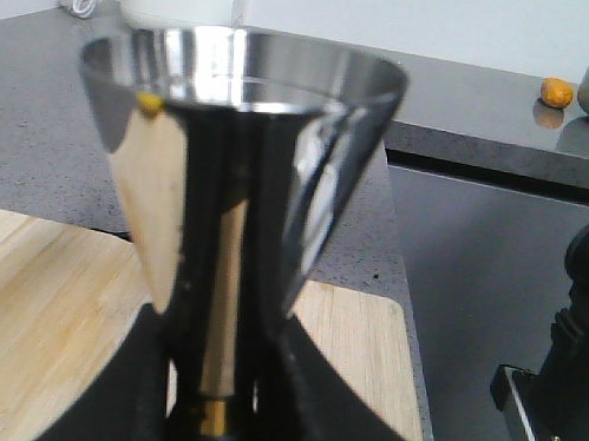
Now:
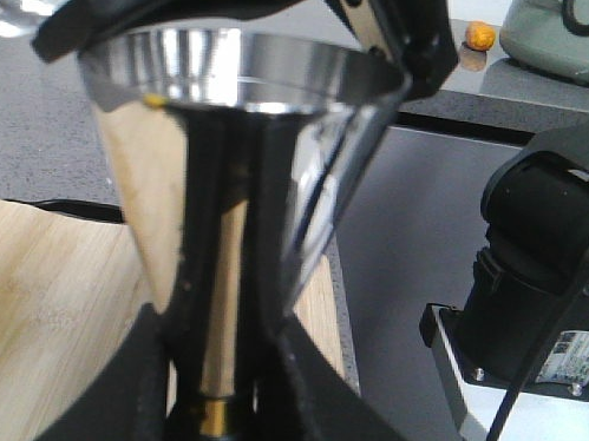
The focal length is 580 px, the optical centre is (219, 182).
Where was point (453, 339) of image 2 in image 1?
[528, 404]
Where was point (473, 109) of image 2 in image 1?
[549, 166]
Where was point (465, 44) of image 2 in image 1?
[541, 100]
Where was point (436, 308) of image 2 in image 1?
[509, 370]
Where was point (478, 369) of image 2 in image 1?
[555, 437]
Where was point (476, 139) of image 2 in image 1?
[552, 198]
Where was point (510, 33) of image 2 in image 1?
out of view
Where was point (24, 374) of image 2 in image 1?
hidden
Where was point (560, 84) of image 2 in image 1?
out of view
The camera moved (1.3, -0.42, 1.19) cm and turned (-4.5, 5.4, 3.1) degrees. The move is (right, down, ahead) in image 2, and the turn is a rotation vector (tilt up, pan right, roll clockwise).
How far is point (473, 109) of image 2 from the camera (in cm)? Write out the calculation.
Match in image 1: (549, 166)
Lens distortion: small
With the camera's turn undone = (549, 166) rotated by (4.5, -5.4, -3.1) degrees = (479, 106)
Disparity in x = 479 - 473 = 6 px, too small to triangulate
Depth ≈ 78.2 cm
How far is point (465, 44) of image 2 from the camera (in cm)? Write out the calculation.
Match in image 1: (541, 100)
Lens distortion: small
With the camera's turn undone = (541, 100) rotated by (4.5, -5.4, -3.1) degrees = (471, 42)
Disparity in x = 471 - 465 = 6 px, too small to triangulate
Depth ≈ 106.5 cm
